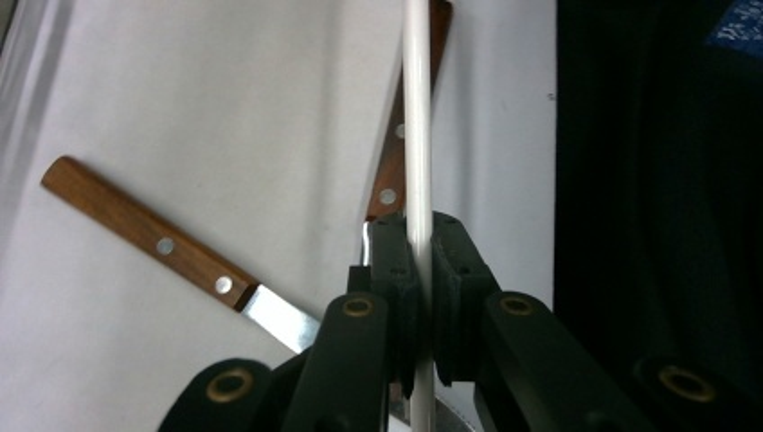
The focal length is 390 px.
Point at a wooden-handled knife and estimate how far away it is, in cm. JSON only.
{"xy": [72, 182], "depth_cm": 15.3}
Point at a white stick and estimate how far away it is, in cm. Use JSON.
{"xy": [425, 380], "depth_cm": 9.1}
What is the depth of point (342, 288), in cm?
15.0
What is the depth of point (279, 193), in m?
0.158
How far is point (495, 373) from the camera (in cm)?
6.9
